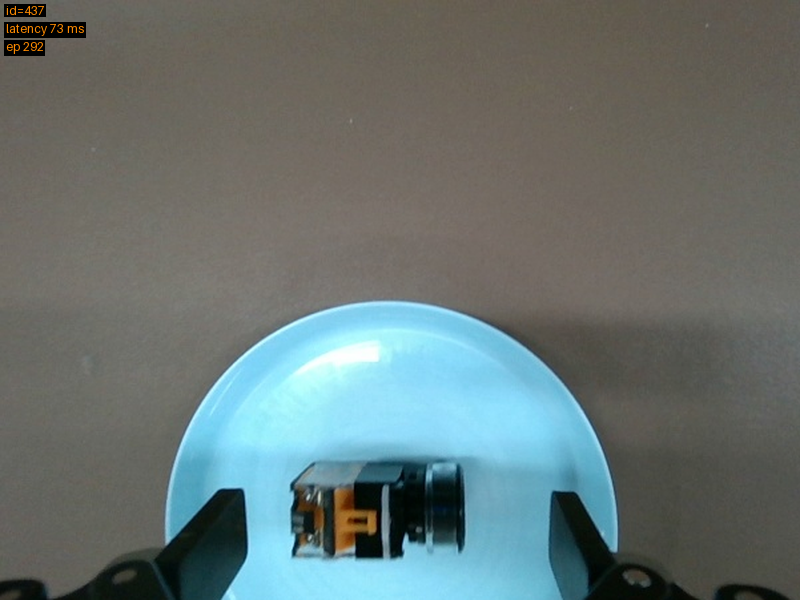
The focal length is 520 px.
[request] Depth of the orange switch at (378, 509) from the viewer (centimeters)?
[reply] 19 cm
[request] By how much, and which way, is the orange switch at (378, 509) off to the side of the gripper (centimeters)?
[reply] 1 cm left
